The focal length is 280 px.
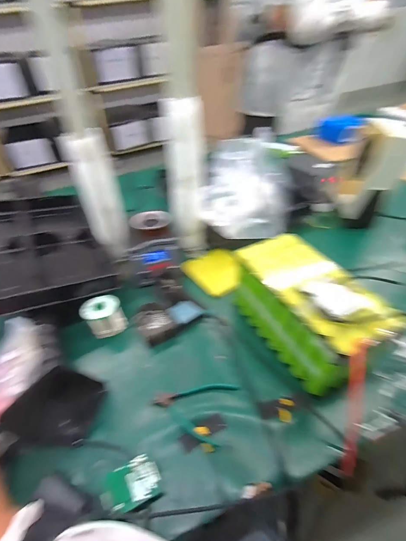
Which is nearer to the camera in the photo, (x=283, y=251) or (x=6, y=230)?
(x=283, y=251)

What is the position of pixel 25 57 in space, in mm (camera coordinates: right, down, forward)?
(-1315, -1526, 2160)

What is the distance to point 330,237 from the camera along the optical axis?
1004mm

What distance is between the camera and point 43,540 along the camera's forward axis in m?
0.246

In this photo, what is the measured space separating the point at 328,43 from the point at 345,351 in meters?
1.577

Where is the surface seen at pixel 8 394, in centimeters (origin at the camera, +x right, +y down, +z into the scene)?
(-28.7, 18.6, 36.7)

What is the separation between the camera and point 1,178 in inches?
91.31

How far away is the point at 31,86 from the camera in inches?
89.60

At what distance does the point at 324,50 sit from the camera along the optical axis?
1.456m

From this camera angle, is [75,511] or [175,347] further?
[175,347]

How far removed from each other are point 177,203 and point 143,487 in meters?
0.603

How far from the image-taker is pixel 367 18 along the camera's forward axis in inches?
54.28

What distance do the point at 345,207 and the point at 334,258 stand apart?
20.3 centimetres

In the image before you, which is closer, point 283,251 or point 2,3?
point 283,251

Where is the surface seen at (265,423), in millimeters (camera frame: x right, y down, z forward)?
(102, 257, 435)

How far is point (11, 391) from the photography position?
37.1cm

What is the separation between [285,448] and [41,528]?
1.120 feet

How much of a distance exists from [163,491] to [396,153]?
0.891 meters

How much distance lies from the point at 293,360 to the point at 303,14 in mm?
1477

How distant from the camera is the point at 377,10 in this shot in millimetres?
1389

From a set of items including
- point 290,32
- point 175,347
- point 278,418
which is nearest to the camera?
point 278,418

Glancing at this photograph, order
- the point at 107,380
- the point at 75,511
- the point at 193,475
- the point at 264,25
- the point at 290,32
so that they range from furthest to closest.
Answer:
the point at 264,25, the point at 290,32, the point at 107,380, the point at 193,475, the point at 75,511

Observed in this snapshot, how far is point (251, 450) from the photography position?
407 millimetres
